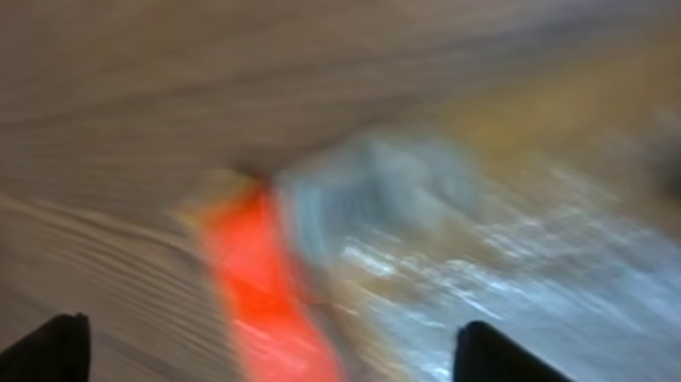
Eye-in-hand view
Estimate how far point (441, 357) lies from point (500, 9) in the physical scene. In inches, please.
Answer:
About 4.5 inches.
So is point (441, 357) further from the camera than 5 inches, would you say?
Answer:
Yes.
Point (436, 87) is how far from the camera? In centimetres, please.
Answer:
About 17.3 centimetres.
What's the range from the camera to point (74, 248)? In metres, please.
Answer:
About 0.303 metres.
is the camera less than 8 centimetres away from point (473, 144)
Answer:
No.
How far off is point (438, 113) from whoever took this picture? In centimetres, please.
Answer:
About 17.4 centimetres.
